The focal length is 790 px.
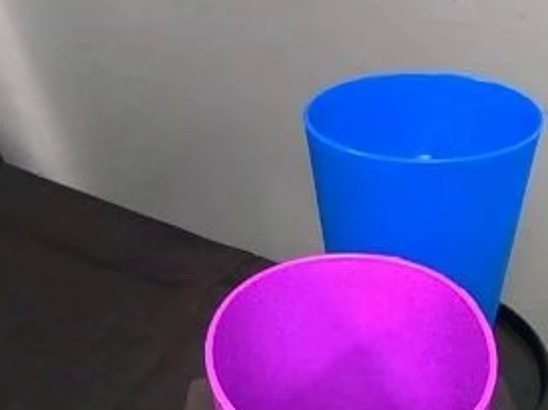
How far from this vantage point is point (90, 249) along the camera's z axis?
0.456m

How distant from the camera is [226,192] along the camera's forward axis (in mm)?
885

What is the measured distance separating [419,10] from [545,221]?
21.1 centimetres

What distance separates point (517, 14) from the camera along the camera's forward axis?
570 millimetres

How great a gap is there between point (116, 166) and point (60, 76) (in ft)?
0.424

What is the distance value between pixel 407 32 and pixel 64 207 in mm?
312

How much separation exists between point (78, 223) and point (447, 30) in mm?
324

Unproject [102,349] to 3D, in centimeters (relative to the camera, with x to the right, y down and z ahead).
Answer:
(-8.4, 7.1, 39.5)

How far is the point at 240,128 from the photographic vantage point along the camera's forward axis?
2.658 ft

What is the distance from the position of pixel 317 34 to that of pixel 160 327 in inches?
14.38

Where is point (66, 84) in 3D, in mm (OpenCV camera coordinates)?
(-246, -144, 931)

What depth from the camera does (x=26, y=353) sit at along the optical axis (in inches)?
15.69

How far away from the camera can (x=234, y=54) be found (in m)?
0.754

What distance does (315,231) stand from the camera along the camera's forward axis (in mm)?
839

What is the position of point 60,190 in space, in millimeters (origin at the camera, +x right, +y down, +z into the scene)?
(-137, -10, 508)

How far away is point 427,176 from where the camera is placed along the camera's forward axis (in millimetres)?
194

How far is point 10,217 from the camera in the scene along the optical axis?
0.487 metres
